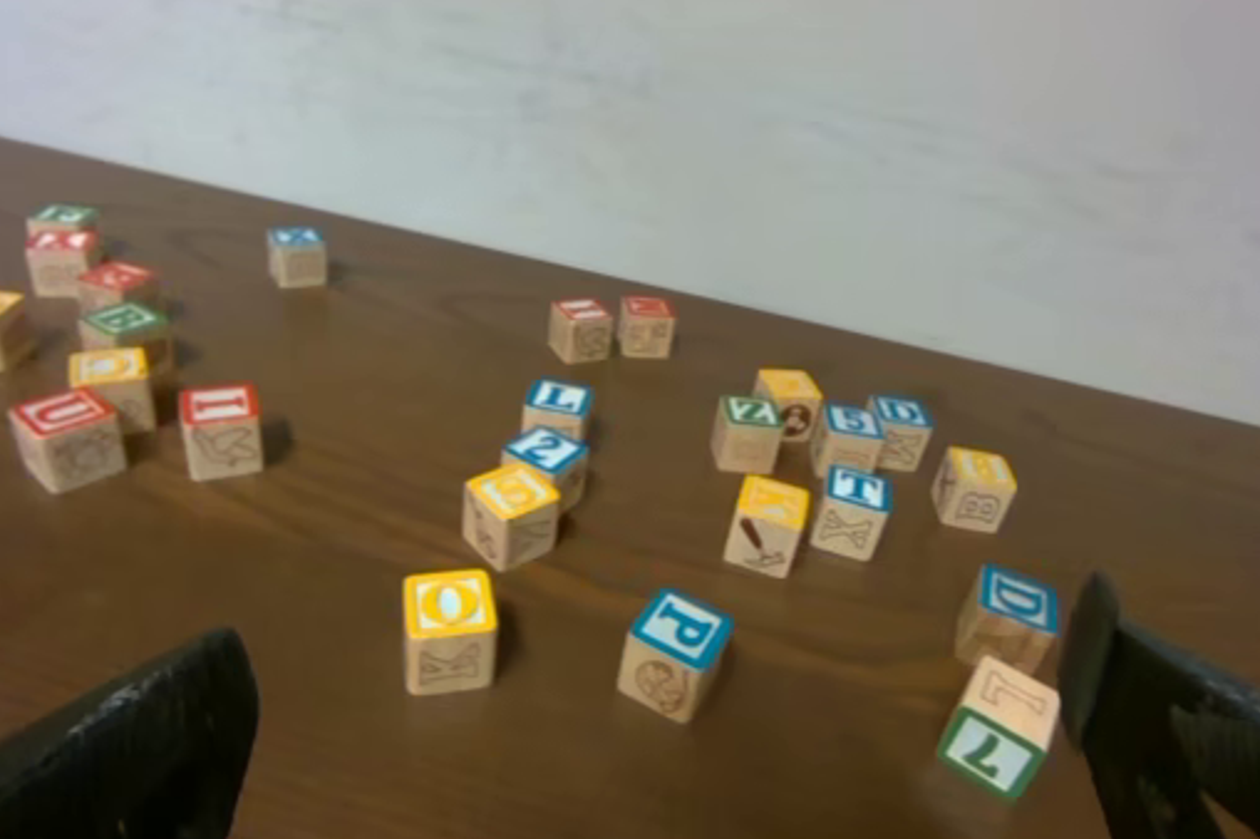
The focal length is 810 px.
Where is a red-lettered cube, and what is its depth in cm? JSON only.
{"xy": [221, 430], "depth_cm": 34.8}
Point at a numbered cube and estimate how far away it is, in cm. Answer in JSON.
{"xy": [678, 634], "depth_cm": 28.2}
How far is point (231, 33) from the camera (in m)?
0.60
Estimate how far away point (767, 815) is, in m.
0.27
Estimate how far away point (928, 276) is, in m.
0.59
